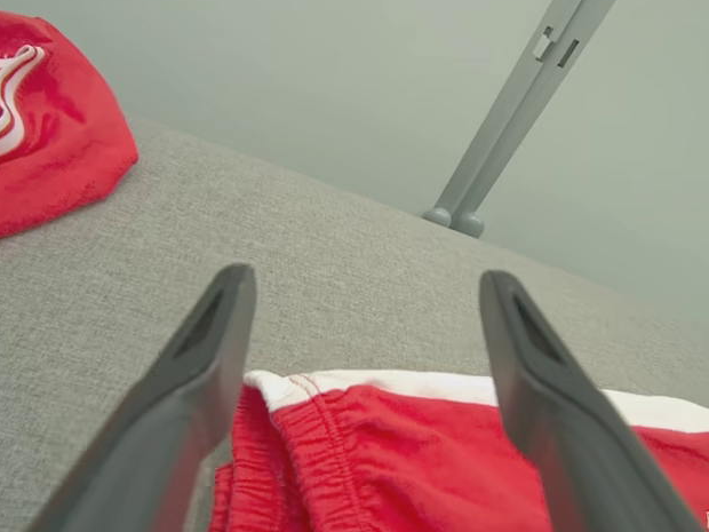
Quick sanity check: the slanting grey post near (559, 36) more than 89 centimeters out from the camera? no
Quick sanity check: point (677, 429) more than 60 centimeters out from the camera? no
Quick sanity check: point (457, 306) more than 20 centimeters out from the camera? yes
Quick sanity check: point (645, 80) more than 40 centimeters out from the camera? yes
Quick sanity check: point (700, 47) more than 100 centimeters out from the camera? no
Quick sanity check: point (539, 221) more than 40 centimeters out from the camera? yes
